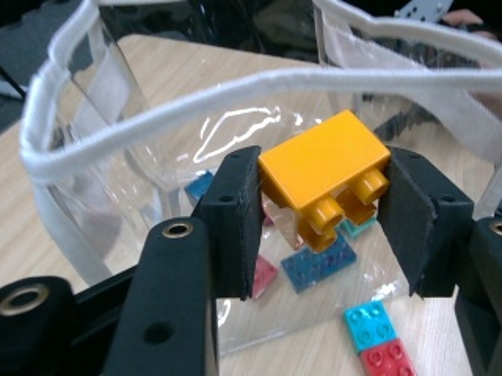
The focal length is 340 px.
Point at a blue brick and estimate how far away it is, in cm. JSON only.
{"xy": [309, 267], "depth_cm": 30.6}
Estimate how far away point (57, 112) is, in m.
0.156
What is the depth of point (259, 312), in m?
0.292
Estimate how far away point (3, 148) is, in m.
0.428
